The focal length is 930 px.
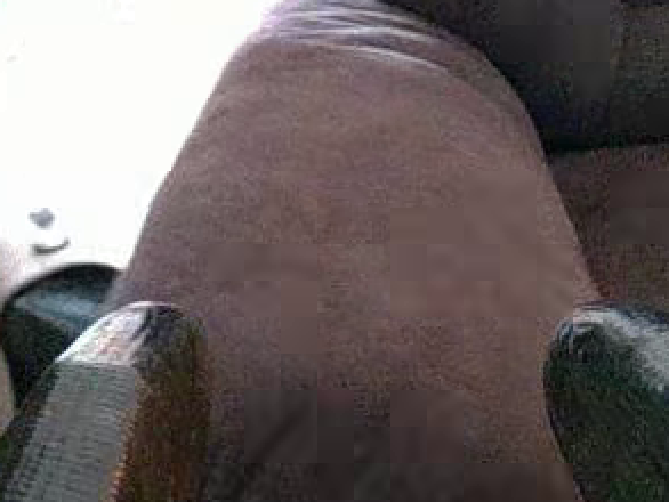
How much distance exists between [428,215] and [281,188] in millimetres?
78

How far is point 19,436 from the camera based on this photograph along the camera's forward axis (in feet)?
0.224

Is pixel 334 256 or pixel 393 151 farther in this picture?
pixel 393 151

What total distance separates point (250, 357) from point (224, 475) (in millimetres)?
50

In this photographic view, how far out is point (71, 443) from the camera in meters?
0.067

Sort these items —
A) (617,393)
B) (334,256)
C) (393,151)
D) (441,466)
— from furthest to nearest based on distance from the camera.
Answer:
(393,151) > (334,256) > (441,466) > (617,393)

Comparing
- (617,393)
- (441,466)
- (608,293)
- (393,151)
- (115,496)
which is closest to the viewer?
(115,496)

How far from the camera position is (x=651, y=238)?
0.678 metres

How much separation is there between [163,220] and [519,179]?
0.758ft

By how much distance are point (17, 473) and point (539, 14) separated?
79.3 cm

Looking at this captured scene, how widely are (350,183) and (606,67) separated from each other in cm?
41.6

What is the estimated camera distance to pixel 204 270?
431 mm

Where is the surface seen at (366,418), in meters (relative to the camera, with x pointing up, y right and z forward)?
(-0.070, 0.013, 0.378)

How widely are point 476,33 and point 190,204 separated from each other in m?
0.409

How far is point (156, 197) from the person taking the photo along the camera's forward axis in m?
0.531

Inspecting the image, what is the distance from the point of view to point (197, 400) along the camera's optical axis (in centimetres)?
9.6

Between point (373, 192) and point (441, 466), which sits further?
point (373, 192)

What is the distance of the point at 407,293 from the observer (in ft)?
1.394

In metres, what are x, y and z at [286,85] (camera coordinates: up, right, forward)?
(0.110, -0.032, 0.615)

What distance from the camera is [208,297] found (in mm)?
416

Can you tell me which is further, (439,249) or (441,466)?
(439,249)

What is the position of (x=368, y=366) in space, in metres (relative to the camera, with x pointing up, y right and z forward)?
(-0.049, 0.015, 0.389)

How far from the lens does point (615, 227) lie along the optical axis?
27.66 inches
